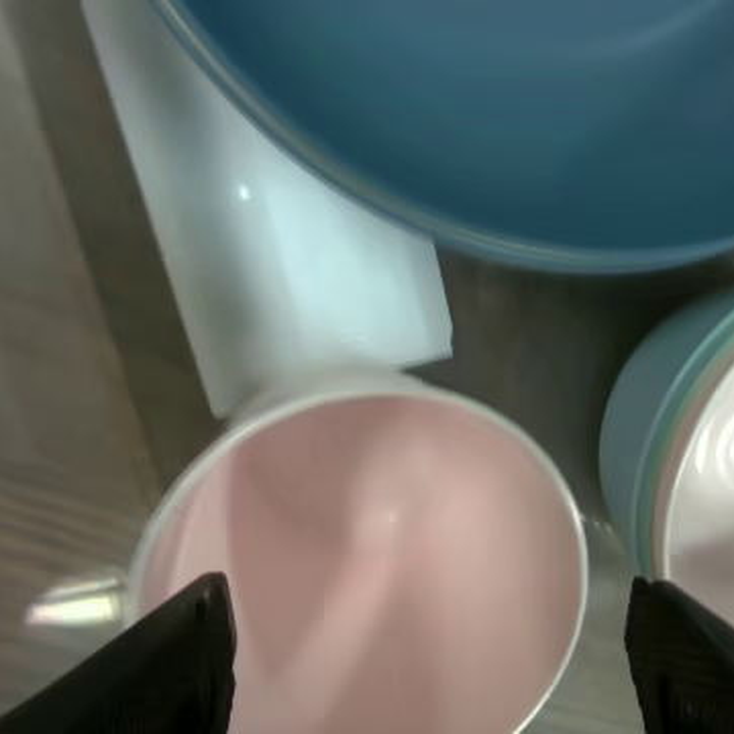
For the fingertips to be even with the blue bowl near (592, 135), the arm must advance twelve centimetres.
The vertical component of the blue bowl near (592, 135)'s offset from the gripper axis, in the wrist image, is five centimetres up.
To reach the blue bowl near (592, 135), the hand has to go right.
